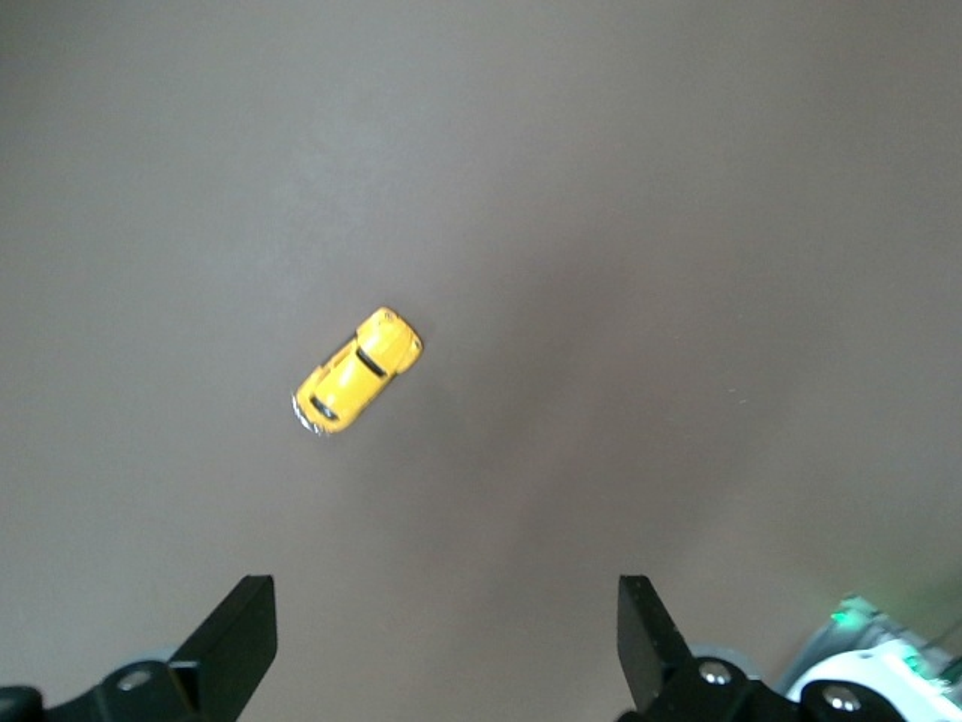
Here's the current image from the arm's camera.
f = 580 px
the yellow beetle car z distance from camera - 0.436m
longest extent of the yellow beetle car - 0.116m
